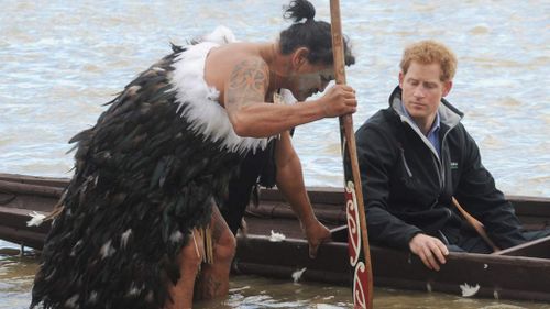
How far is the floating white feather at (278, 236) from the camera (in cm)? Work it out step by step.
Endpoints: (269, 237), (286, 237)
Physical size ≈ 8.7 cm
Apparent size = 286 − 269 = 17 px
Focal length ≈ 2720 px
Depth = focal length × physical size / apparent size = 2720 × 8.7 / 17 = 1392.0 cm
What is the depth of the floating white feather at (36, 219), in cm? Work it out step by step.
Endpoints: (26, 226), (45, 215)
Physical size ≈ 12.0 cm
Apparent size = √((45 − 26)² + (226 − 215)²) = 22 px
Depth = focal length × physical size / apparent size = 2720 × 12.0 / 22 = 1483.6 cm
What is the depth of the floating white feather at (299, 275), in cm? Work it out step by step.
Endpoints: (306, 267), (294, 282)
Physical size ≈ 9.9 cm
Apparent size = √((306 − 294)² + (282 − 267)²) = 19 px
Depth = focal length × physical size / apparent size = 2720 × 9.9 / 19 = 1417.3 cm
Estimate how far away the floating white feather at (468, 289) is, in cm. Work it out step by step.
Endpoints: (459, 287), (480, 287)
Physical size ≈ 9.9 cm
Apparent size = 480 − 459 = 21 px
Depth = focal length × physical size / apparent size = 2720 × 9.9 / 21 = 1282.3 cm
